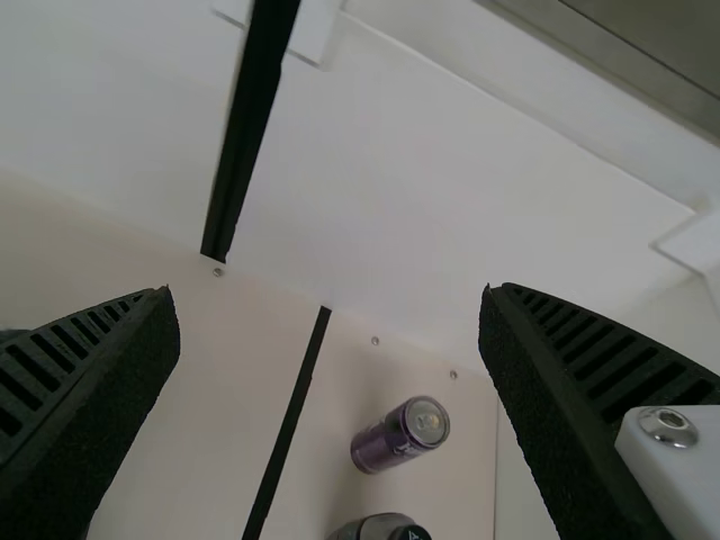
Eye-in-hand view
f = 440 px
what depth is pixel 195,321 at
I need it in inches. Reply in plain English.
In this image, the depth of pixel 195,321 is roughly 23.1 inches.
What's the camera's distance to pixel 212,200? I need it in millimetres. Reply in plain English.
Looking through the camera, pixel 212,200 is about 561 millimetres away.
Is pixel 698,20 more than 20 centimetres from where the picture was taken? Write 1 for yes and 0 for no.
1
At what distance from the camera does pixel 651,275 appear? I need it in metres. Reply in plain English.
The estimated depth of pixel 651,275 from the camera is 0.497 metres.
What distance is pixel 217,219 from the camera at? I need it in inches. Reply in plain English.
From the lens, pixel 217,219 is about 23.0 inches away.
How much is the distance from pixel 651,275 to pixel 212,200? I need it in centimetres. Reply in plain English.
As the crow flies, pixel 651,275 to pixel 212,200 is 53.1 centimetres.
